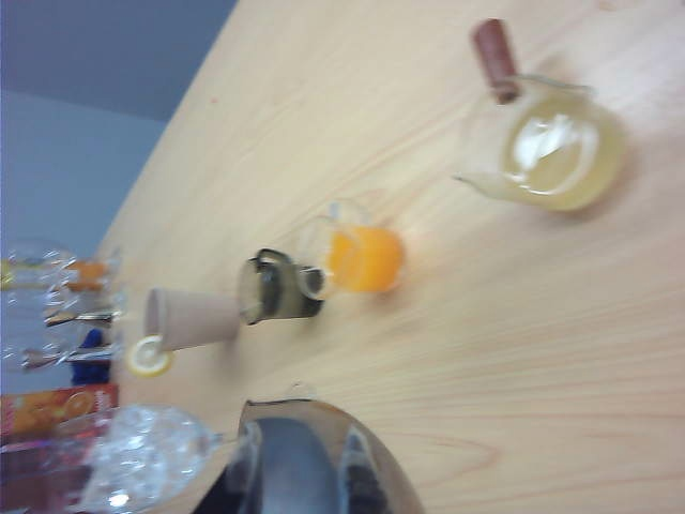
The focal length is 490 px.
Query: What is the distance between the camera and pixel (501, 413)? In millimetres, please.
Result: 292 mm.
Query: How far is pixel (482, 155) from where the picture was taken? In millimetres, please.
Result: 314 mm.
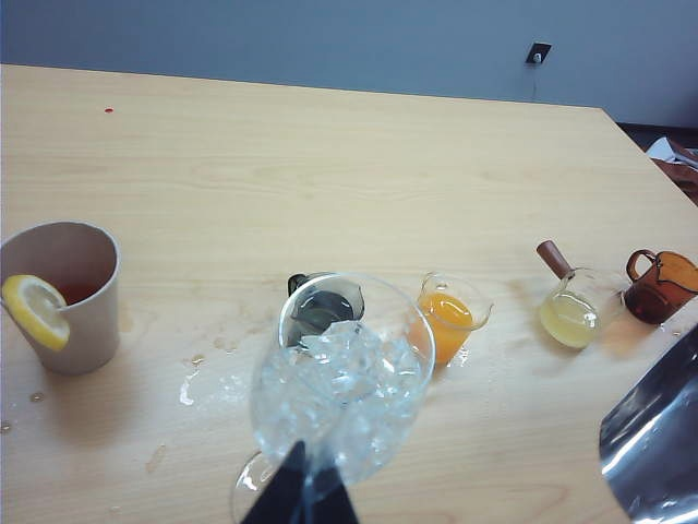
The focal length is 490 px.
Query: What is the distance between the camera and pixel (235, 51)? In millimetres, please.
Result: 1755 mm.
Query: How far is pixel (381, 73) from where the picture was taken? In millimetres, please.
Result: 2021 mm.
